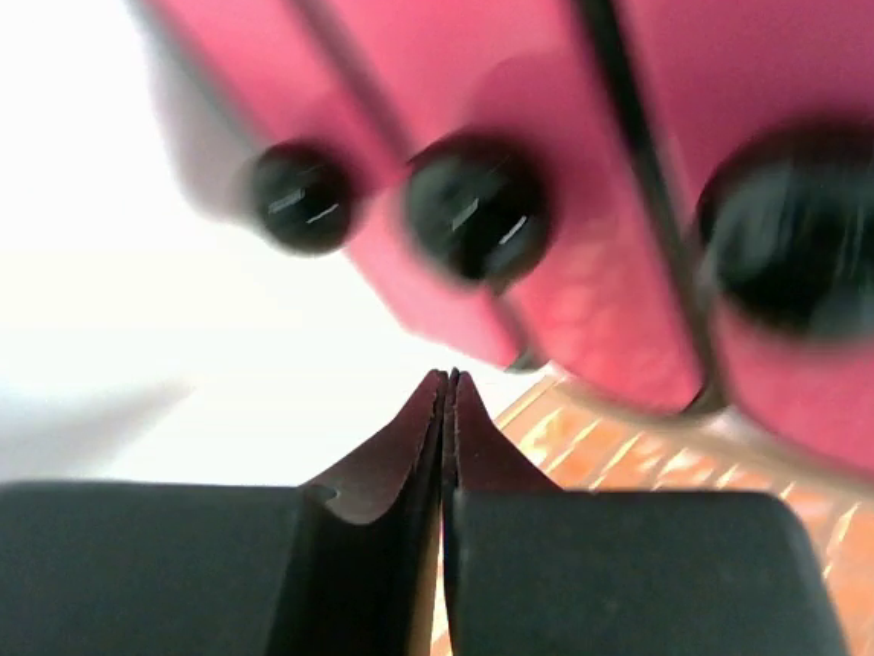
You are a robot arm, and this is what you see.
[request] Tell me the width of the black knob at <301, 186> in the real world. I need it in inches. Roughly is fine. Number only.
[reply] 1
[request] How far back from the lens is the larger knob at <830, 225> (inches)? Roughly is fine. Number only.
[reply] 3
